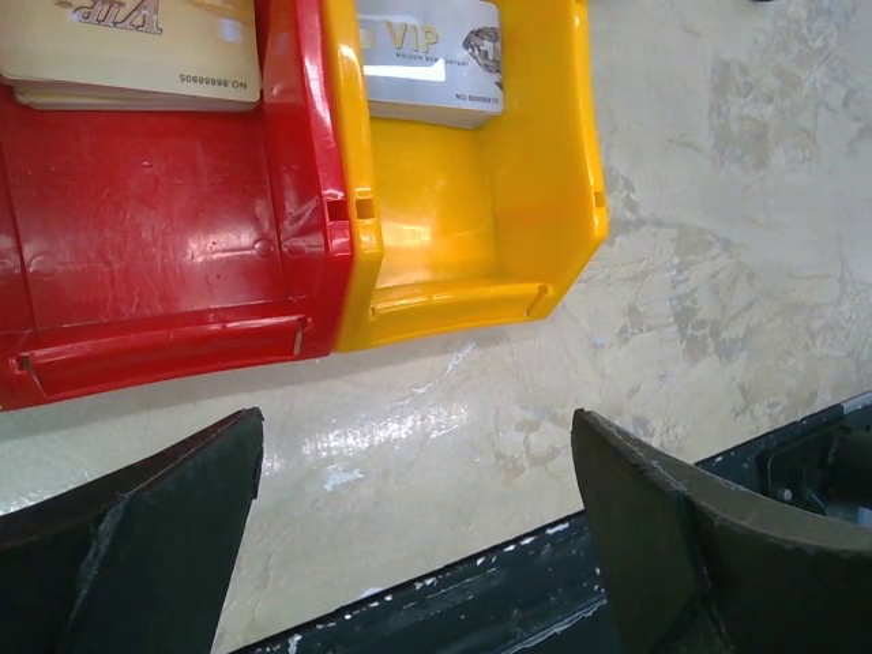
- If the gripper must move toward the tan card located at (156, 47), should it shift right or left in this view?
1: right
2: left
- 2
- Turn this picture through a full turn: is the tan card located at (156, 47) then on the left or right of it?
1: left
2: right
- 1
